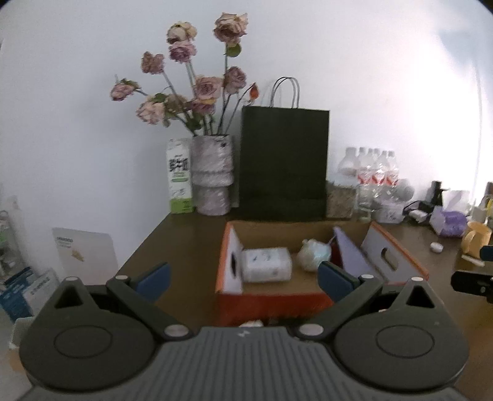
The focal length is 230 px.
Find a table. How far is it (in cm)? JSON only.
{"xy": [185, 247], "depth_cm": 51.7}
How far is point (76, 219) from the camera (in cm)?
87.0
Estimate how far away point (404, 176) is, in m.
0.729
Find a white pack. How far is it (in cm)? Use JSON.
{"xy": [266, 264], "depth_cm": 38.0}
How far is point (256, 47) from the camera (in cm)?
62.4
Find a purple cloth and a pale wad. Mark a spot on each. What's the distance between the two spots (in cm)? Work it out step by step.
Purple cloth: at (348, 250), depth ≈ 42.0 cm
Pale wad: at (313, 254), depth ≈ 39.5 cm
Difference in the image plane ≈ 8.3 cm
Depth difference = 42.0 - 39.5 = 2.5 cm
Total distance = √(difference in the image plane² + depth difference²) = √(8.3² + 2.5²) = 8.7 cm
